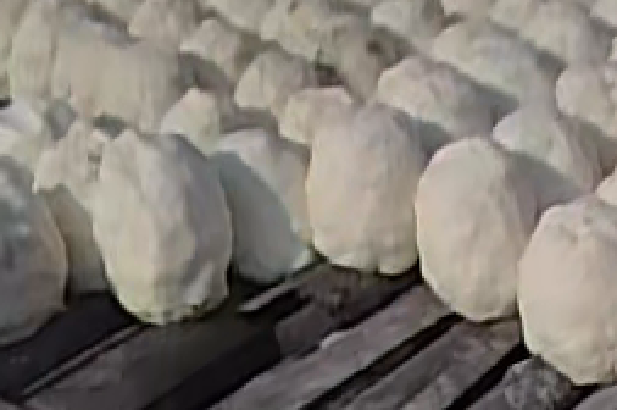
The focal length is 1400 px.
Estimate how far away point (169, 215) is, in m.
0.835
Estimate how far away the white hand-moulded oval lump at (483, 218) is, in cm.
86.9
